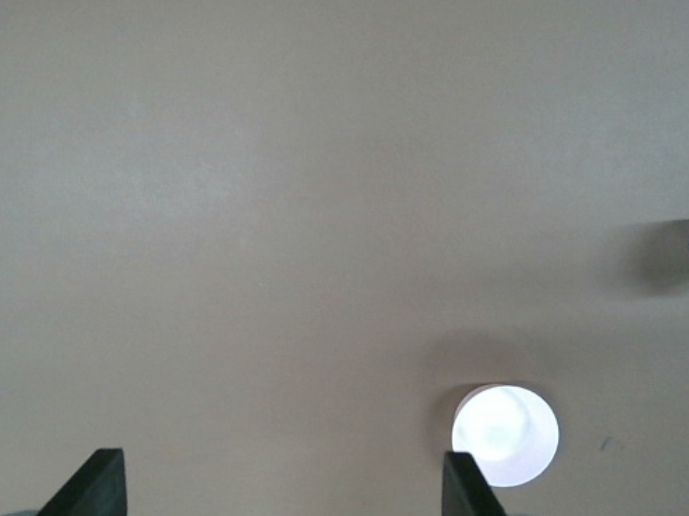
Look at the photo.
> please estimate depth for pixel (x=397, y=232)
62.6 centimeters
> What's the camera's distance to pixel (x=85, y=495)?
12.0 centimeters
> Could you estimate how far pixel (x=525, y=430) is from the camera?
63.8 centimeters
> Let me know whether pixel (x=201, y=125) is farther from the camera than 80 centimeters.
no
